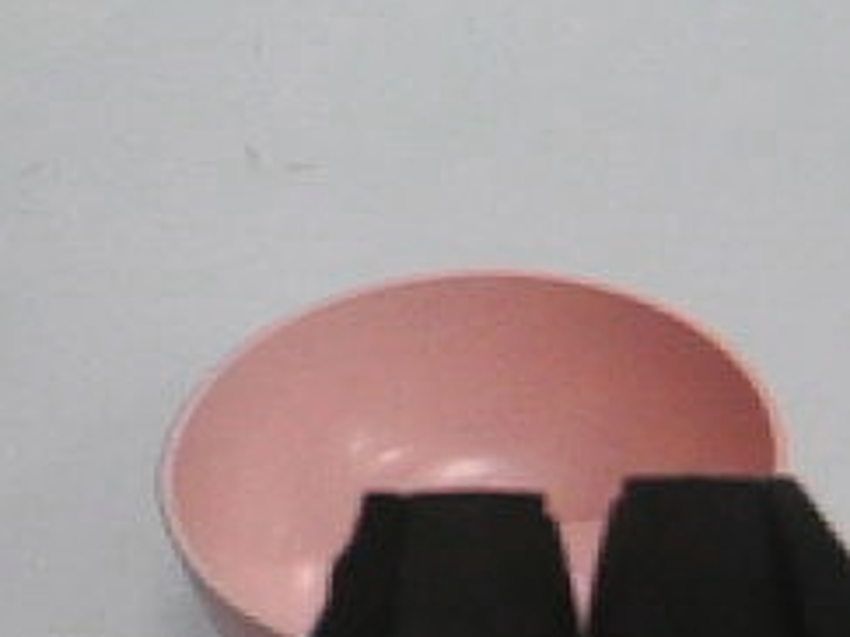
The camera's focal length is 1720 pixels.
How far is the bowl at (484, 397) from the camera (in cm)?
38.9
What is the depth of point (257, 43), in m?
0.689
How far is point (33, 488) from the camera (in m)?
0.450
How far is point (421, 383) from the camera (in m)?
0.417
